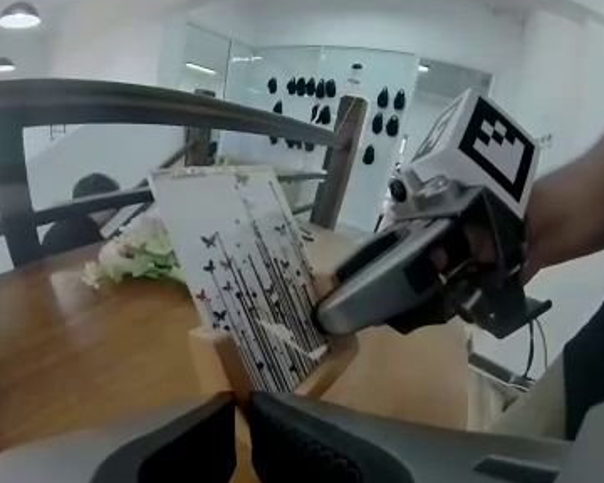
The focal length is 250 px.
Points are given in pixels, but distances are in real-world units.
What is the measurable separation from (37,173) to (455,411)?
7.109ft

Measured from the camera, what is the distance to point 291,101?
360.4 centimetres

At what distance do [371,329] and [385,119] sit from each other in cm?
341.2

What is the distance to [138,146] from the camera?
1.752m

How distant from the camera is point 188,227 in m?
0.110

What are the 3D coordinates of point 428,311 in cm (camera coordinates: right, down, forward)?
(9.9, 5.1, 18.9)

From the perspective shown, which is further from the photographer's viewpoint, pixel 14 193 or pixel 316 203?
pixel 316 203

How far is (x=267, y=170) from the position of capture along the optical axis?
16.5 centimetres

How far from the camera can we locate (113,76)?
269.1 cm

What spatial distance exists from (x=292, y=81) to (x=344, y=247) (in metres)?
3.738

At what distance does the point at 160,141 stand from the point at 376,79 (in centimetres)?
272.6

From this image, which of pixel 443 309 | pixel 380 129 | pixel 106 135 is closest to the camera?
pixel 443 309

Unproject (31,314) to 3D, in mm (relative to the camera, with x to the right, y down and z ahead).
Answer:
(-315, 80, 186)

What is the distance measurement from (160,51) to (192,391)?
11.669 ft

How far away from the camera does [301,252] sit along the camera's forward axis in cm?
16.4

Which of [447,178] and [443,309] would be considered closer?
[447,178]

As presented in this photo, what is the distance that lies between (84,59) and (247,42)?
2739 millimetres

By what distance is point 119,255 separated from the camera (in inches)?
11.10

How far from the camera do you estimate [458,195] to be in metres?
0.145

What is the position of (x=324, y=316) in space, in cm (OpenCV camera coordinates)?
(1.4, 4.2, 14.1)

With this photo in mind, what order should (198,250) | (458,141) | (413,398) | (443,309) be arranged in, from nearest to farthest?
(198,250) < (458,141) < (443,309) < (413,398)

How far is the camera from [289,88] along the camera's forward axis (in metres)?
3.549

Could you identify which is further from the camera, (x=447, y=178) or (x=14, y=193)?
(x=14, y=193)
